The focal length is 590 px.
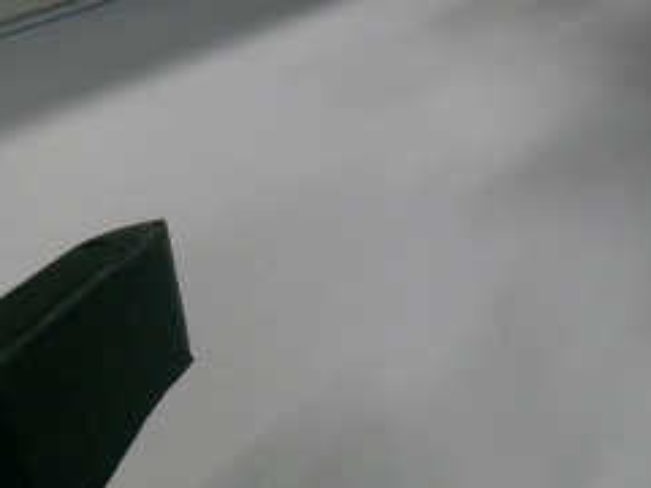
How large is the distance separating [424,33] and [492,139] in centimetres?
6.3

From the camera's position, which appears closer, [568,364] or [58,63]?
[568,364]

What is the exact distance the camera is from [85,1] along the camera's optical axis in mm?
226

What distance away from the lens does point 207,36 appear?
226mm

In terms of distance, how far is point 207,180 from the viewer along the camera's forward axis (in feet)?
0.60

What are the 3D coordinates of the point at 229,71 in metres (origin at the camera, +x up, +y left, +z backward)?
(0.060, 0.032, -0.214)

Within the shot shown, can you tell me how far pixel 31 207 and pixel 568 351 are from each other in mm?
151

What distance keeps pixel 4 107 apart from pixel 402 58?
0.435ft

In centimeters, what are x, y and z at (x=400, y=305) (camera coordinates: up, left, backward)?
(-1.6, -2.0, -15.7)

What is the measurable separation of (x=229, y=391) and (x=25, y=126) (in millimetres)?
110

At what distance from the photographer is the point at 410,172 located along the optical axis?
0.614 feet

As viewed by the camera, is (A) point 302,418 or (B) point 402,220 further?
(B) point 402,220

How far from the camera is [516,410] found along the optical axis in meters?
0.14

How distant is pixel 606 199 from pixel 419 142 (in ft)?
0.21

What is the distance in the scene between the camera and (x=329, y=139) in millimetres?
195

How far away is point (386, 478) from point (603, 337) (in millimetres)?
71

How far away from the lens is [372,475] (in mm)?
129

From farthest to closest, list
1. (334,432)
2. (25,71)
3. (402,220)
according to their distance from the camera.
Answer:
(25,71) → (402,220) → (334,432)

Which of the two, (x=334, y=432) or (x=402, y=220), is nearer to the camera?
(x=334, y=432)

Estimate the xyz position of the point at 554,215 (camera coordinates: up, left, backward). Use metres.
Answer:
(0.009, -0.072, -0.178)

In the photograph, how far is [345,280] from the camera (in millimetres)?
161

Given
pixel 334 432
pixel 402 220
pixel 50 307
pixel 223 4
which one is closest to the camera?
pixel 50 307

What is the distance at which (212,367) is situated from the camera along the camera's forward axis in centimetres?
14.5
